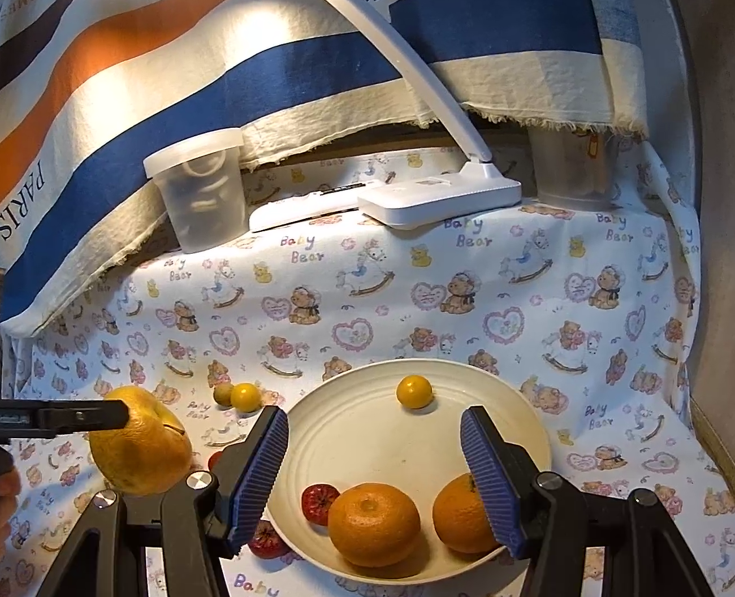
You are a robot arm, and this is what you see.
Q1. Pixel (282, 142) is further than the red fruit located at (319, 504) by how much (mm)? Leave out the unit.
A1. 117

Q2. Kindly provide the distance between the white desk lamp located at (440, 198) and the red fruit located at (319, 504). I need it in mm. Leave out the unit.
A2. 222

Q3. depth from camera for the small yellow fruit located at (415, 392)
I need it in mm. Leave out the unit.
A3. 262

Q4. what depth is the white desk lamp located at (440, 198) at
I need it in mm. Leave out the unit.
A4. 244

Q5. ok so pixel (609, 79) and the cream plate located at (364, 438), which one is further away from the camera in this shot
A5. cream plate located at (364, 438)

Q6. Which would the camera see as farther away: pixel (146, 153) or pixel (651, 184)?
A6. pixel (146, 153)

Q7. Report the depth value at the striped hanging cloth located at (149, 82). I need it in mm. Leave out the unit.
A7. 266

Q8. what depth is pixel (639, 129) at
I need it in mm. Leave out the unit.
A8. 142

